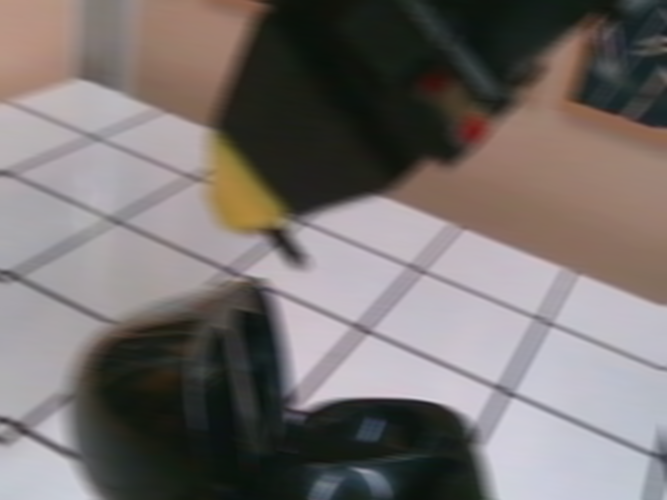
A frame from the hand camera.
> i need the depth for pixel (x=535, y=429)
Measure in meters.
It's 0.499 meters away.
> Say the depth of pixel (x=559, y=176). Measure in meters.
Somewhere near 0.730 meters.
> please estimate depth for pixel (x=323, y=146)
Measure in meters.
I'd estimate 0.238 meters.
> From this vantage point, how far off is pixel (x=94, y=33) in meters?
0.852 meters from the camera.
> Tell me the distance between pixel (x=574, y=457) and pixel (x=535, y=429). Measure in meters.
It comes to 0.028 meters.
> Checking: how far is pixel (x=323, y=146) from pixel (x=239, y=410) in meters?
Somewhere around 0.167 meters.
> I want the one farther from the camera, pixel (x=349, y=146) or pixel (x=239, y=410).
The more distant is pixel (x=349, y=146).
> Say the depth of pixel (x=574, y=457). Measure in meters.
Roughly 0.484 meters from the viewpoint.
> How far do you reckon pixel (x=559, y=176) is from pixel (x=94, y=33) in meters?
Close to 0.467 meters.
